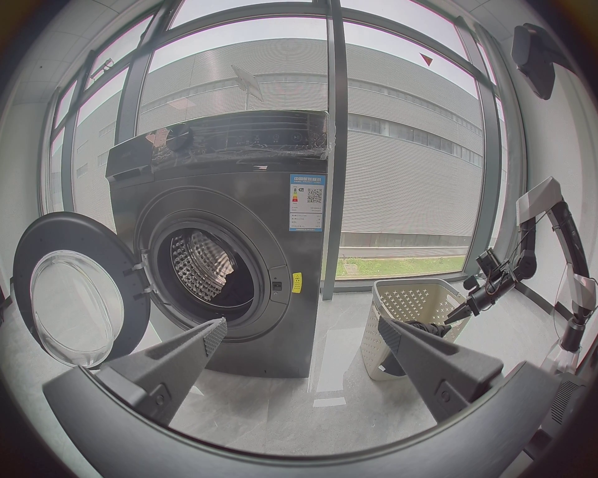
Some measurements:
<question>Please tell me the depth of the drum at (206, 274) as seen from the camera.
(A) 591 millimeters
(B) 330 millimeters
(C) 1058 millimeters</question>
<answer>A</answer>
<question>what is distance between the drum at (206, 274) and the spot at (445, 283)
(A) 1021 millimeters
(B) 367 millimeters
(C) 612 millimeters</question>
<answer>A</answer>
<question>what is distance of the spot at (218, 269) to the camera
(A) 2496 millimeters
(B) 1244 millimeters
(C) 309 millimeters
(D) 620 millimeters</question>
<answer>D</answer>
<question>How much extra depth does the spot at (317, 279) have over the spot at (272, 169)?
(A) 44 millimeters
(B) 79 millimeters</question>
<answer>B</answer>
<question>For the log: distance between the spot at (263, 166) and the spot at (259, 225)?
(A) 60 millimeters
(B) 116 millimeters
(C) 436 millimeters
(D) 225 millimeters</question>
<answer>B</answer>
<question>Tell me which of the spot at (210, 203) and the spot at (445, 283) is more distant from the lens.
(A) the spot at (445, 283)
(B) the spot at (210, 203)</question>
<answer>A</answer>
<question>Quick sanity check: the spot at (259, 225) more than 150 millimeters out from the camera?
(A) No
(B) Yes</question>
<answer>B</answer>
<question>In this picture, how far from the camera is the spot at (263, 166)?
(A) 280 millimeters
(B) 393 millimeters
(C) 200 millimeters
(D) 550 millimeters</question>
<answer>A</answer>
